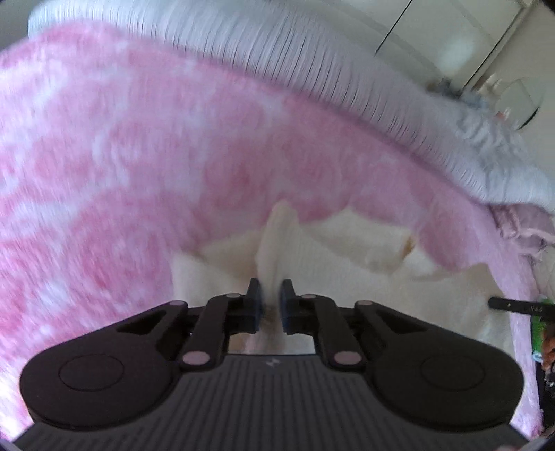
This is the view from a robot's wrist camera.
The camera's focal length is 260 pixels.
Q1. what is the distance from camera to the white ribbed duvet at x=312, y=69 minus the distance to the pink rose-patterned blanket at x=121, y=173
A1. 22.1 cm

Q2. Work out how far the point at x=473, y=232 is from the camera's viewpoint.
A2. 53.0 cm

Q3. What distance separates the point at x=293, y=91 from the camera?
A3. 48.6 cm

